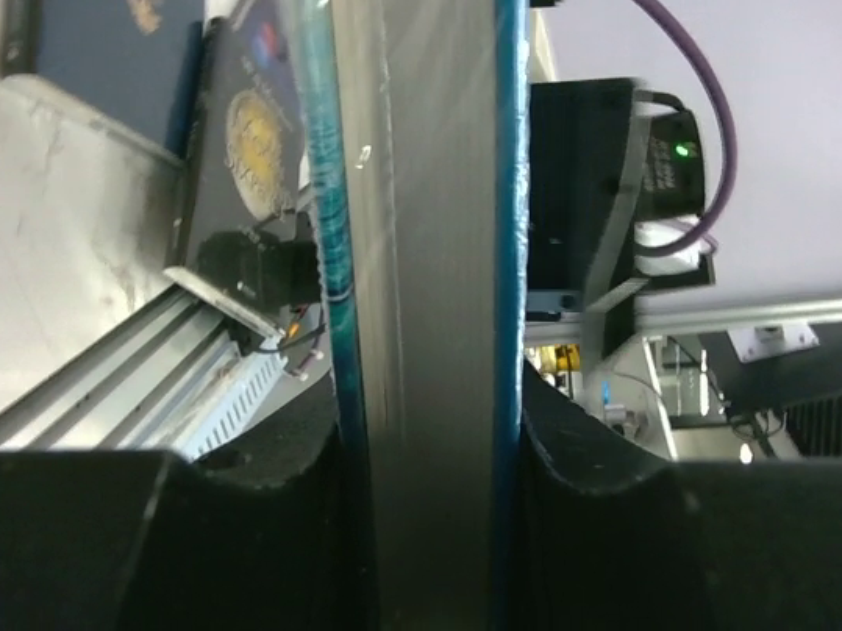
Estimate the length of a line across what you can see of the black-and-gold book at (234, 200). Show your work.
Physical size ≈ 24.0 cm
Endpoints: (217, 18), (247, 324)
Size in pixels = √((247 − 217)² + (324 − 18)²) = 307 px
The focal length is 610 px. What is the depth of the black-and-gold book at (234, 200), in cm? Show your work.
Distance from the camera = focal length × physical size / size in pixels = 610 × 24.0 / 307 = 47.7 cm
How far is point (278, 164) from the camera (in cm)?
54.0
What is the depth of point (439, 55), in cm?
6.8
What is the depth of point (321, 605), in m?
0.073
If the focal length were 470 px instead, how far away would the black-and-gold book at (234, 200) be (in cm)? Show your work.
Distance from the camera = focal length × physical size / size in pixels = 470 × 24.0 / 307 = 36.7 cm
